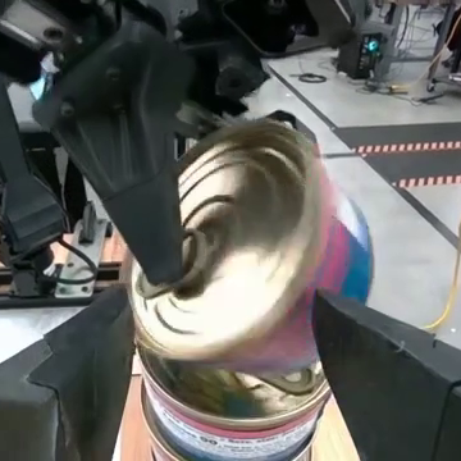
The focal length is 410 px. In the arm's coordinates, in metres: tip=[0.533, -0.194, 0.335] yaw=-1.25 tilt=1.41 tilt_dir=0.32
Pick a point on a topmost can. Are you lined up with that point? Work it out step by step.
Topmost can: at (254, 261)
Going straight down, the gripper lands at: (225, 338)
Gap right in the picture ≈ 0.010 m
Gap up in the picture ≈ 0.020 m
Picture right, in the arm's axes = (cos(yaw), sin(yaw)) = (cos(-1.25), sin(-1.25)) = (0.315, -0.949)
Picture up, in the arm's axes = (-sin(yaw), cos(yaw)) = (0.949, 0.315)
Move = gap right * picture right + gap up * picture up = 0.010 * (0.315, -0.949) + 0.020 * (0.949, 0.315) = (0.022, -0.003) m
Goal = tip + move = (0.533, -0.194) + (0.022, -0.003) = (0.555, -0.197) m
Distance to move = sqrt(0.022^2 + (-0.003)^2) = 0.022 m
Lined up (within 0.02 m)? 0.022 >= 0.02, so no
